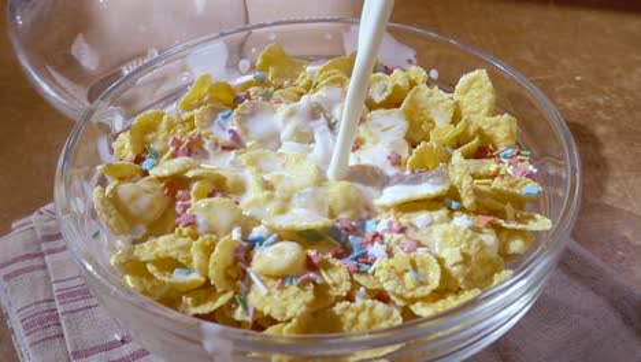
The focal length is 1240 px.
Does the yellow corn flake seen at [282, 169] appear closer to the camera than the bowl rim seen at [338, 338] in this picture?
no

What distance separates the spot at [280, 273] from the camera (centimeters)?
36.9

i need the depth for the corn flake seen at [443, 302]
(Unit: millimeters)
367

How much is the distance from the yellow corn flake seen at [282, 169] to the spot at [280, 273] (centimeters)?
5.3

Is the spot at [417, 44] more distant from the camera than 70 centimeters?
no

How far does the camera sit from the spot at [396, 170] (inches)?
16.3

